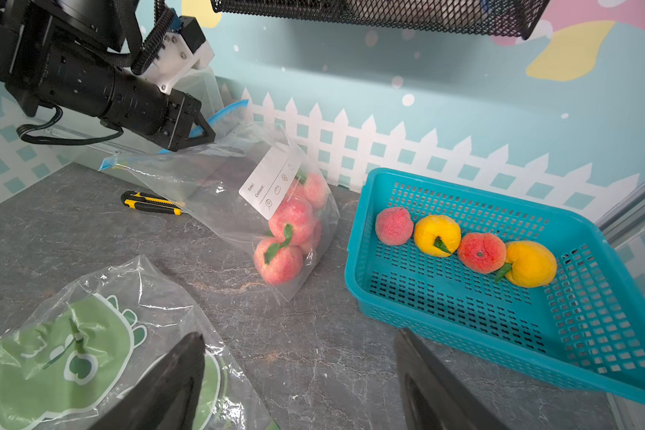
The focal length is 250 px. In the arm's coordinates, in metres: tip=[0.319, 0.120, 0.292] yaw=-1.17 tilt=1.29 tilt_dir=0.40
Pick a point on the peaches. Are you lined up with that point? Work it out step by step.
Peaches: pixel (280, 262)
Going straight down, the gripper lands: below the image
Error right in the image: about -0.024 m
Error up in the image: about 0.193 m
Image right, in the arm's axes = (cos(yaw), sin(yaw)) = (cos(-1.17), sin(-1.17)) = (0.390, -0.921)
Image up, in the arm's axes = (-sin(yaw), cos(yaw)) = (0.921, 0.390)
Move = error right * image right + error up * image up = -0.024 * (0.390, -0.921) + 0.193 * (0.921, 0.390) = (0.168, 0.097) m
New position = tip + move = (0.319, 0.120) + (0.168, 0.097) = (0.487, 0.217) m
Distance to move = sqrt(0.168^2 + 0.097^2) = 0.194 m
Lined up (within 0.02 m)? 0.194 >= 0.02, so no
